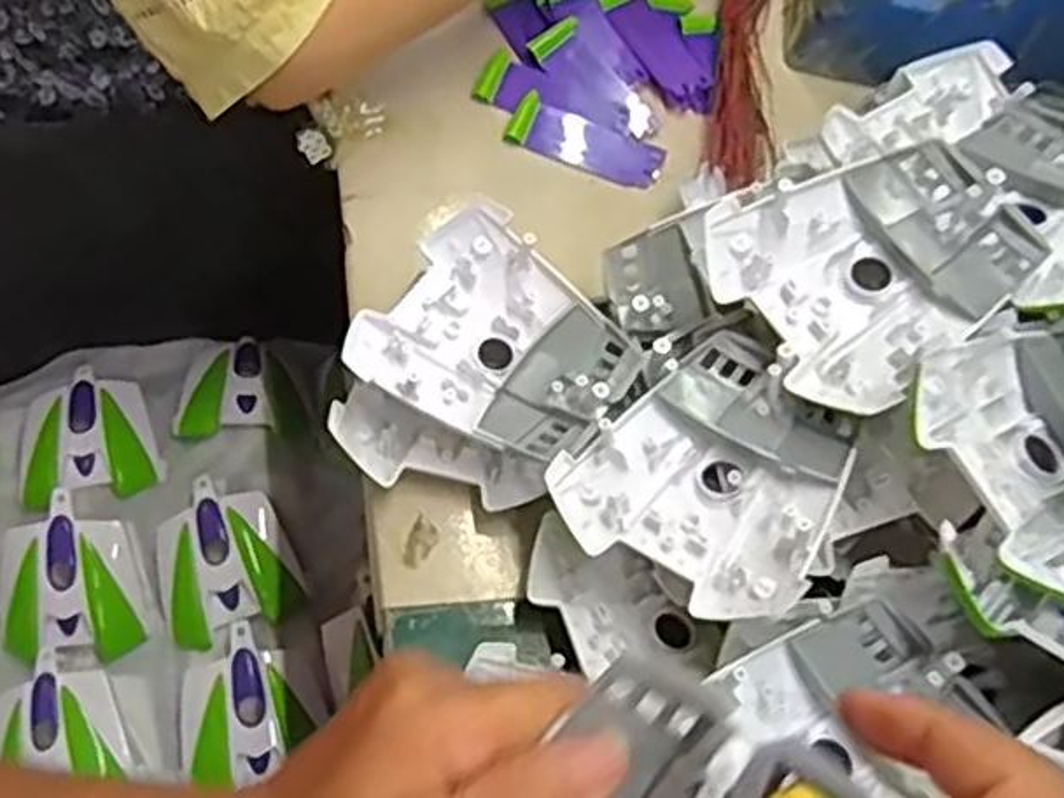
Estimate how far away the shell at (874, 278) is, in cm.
41.8
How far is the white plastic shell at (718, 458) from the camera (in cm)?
41.1
